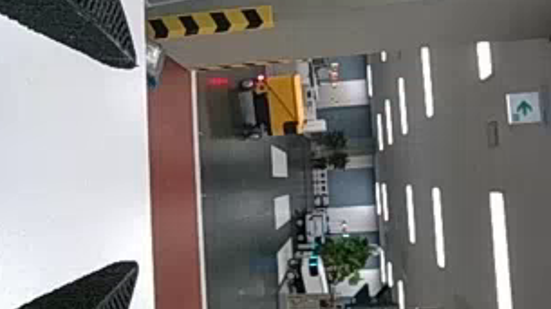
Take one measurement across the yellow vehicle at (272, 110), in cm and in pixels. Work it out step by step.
Real size ≈ 68.3 cm
Edge pixels: (270, 78), (274, 133)
Size in the image = √((274 - 270)² + (133 - 78)²) = 55 px
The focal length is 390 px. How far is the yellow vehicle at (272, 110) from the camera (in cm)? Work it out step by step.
Depth = focal length · real size / size in the image = 390 · 68.3 / 55 = 484.3 cm
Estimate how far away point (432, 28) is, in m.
2.487
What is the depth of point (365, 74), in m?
10.229
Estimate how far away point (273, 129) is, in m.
4.894
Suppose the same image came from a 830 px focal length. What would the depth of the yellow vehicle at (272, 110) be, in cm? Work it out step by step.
Depth = focal length · real size / size in the image = 830 · 68.3 / 55 = 1030.7 cm
